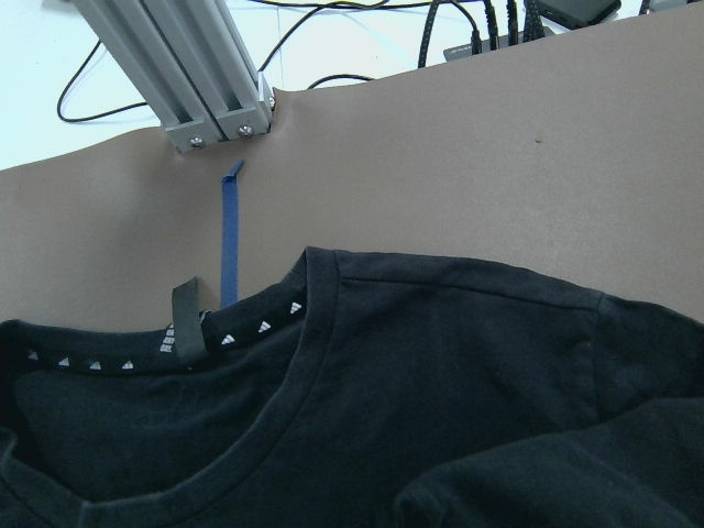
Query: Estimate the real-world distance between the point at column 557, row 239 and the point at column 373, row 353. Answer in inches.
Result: 4.4 inches
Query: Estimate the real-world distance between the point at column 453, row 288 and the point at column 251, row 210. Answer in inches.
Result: 5.2 inches
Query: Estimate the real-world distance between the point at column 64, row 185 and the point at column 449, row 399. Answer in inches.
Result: 11.6 inches
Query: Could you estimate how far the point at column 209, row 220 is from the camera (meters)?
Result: 0.310 meters
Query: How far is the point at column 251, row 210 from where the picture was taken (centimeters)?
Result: 30.7 centimeters
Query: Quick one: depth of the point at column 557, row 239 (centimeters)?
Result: 26.1 centimeters
